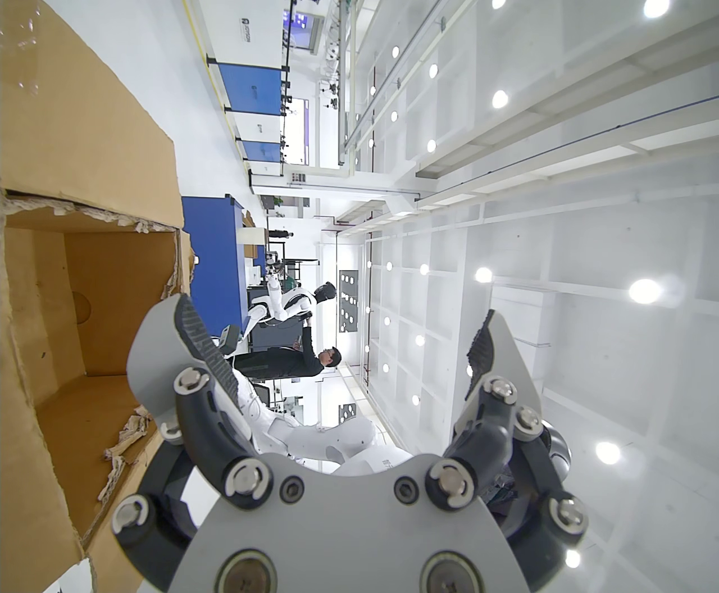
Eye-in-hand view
The range from the camera to the point at (487, 264) is 6.98m.
Between the point at (597, 202) and the point at (474, 258), the one more in the foreground is the point at (597, 202).
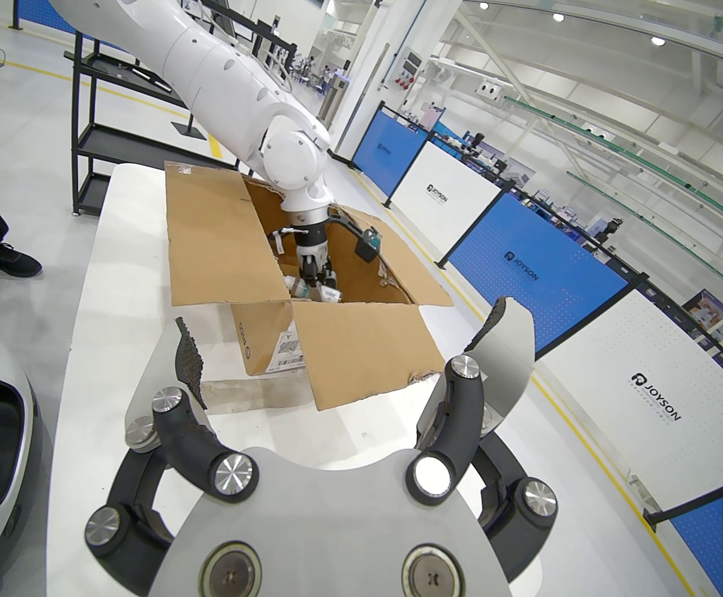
The range from the camera to the point at (198, 264) is 0.29m.
Between the point at (383, 442) and the point at (522, 252), the one more in the foreground is the point at (383, 442).
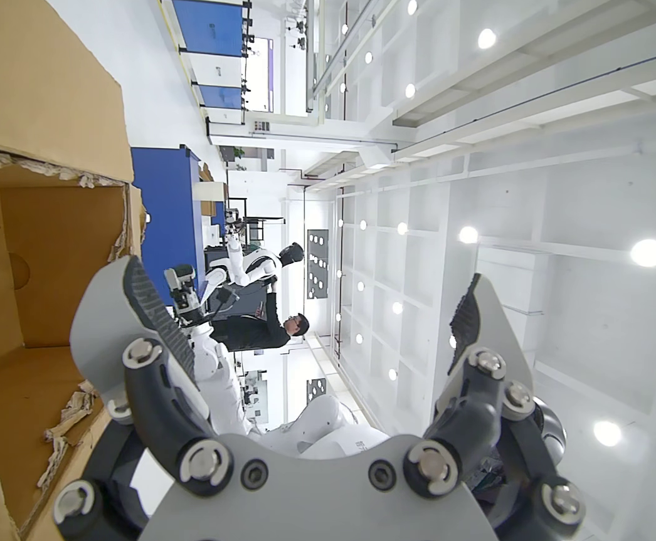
The range from the camera to the point at (574, 108) is 4.38m.
Between the point at (558, 207) and the point at (284, 196), the one more in the foreground is the point at (558, 207).
